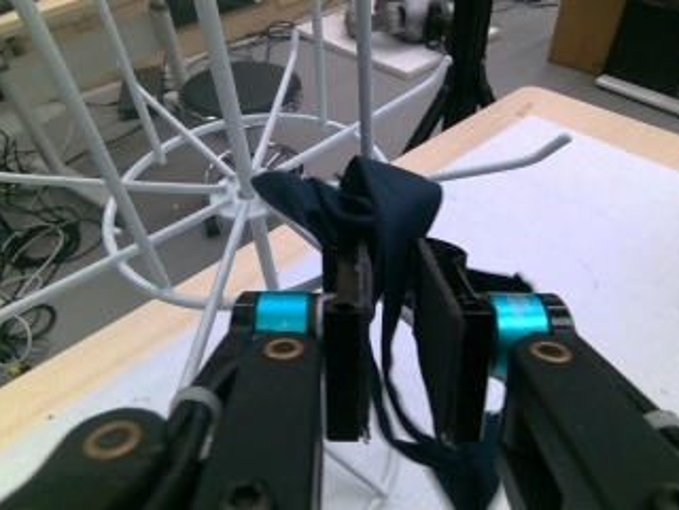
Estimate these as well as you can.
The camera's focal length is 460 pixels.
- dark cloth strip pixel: (x=378, y=213)
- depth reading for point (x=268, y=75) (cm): 121.7
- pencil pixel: Pencil not visible.
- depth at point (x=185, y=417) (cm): 6.1
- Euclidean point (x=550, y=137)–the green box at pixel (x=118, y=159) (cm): Not in this picture.
